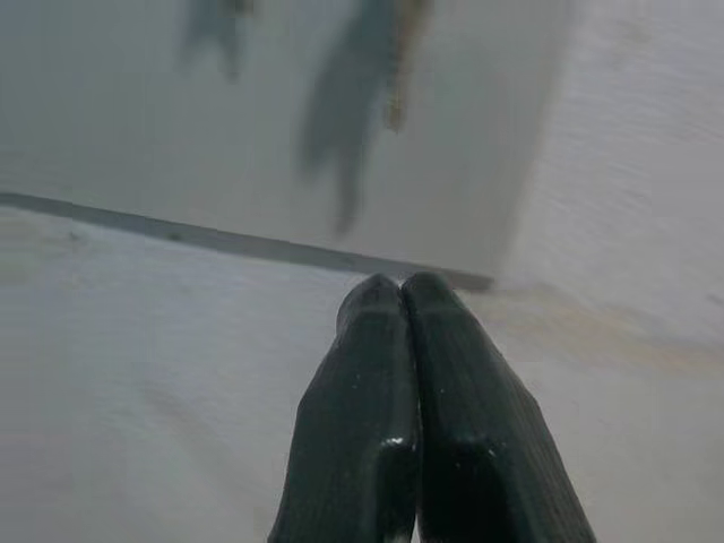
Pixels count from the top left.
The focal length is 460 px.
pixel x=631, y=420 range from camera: 0.228 metres
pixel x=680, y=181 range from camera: 0.179 metres
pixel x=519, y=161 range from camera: 0.180 metres
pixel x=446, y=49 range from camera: 0.163 metres
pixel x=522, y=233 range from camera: 0.193 metres
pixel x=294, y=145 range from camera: 0.187 metres
